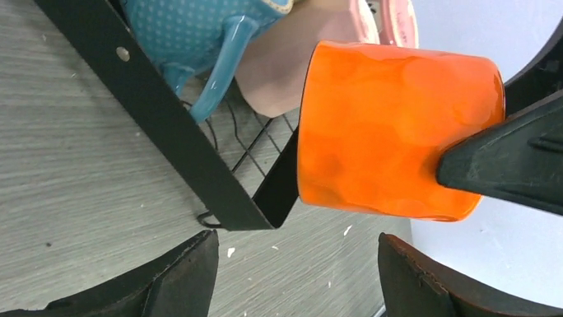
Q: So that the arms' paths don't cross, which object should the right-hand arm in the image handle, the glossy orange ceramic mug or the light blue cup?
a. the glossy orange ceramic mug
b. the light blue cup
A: a. the glossy orange ceramic mug
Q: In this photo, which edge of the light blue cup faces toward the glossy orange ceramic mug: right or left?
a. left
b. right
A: b. right
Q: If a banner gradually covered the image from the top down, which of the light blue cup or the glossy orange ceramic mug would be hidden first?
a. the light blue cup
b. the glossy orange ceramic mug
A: a. the light blue cup
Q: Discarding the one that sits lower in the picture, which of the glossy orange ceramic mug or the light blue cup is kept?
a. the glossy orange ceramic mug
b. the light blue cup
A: b. the light blue cup
